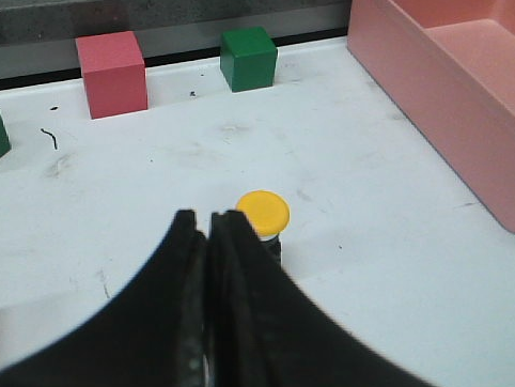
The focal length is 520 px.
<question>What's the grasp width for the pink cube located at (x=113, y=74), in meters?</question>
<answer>Something like 0.060m.</answer>
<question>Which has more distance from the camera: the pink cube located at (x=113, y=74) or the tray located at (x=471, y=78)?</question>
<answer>I'd go with the pink cube.</answer>
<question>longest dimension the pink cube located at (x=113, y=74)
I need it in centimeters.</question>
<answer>I'd guess 8.5cm.</answer>
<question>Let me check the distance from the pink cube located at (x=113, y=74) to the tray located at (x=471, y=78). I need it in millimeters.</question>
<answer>roughly 320mm</answer>
